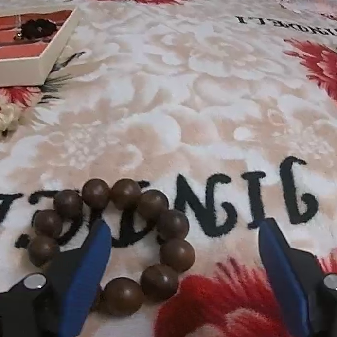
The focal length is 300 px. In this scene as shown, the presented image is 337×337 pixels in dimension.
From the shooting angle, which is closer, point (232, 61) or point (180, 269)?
point (180, 269)

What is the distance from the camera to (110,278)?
0.519 feet

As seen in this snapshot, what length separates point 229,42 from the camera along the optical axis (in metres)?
0.41

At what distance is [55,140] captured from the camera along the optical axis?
0.24m

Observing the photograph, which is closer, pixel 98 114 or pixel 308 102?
pixel 98 114

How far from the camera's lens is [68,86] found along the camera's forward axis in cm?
30.5

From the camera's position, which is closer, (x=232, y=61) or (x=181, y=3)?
(x=232, y=61)

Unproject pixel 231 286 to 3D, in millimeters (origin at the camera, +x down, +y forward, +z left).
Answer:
(64, 150, -33)

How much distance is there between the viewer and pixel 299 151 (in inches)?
9.37

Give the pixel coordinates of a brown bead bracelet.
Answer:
[115, 239]

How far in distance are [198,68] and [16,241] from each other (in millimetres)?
270

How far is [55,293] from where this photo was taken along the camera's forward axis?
0.08 meters

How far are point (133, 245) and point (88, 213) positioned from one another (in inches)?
1.52

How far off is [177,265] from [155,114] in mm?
153

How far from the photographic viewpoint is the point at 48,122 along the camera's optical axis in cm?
26.1

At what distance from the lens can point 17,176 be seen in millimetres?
209

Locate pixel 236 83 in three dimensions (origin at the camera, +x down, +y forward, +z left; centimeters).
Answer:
(-9.5, 32.1, -7.6)

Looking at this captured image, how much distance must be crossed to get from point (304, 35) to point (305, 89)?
0.26 m
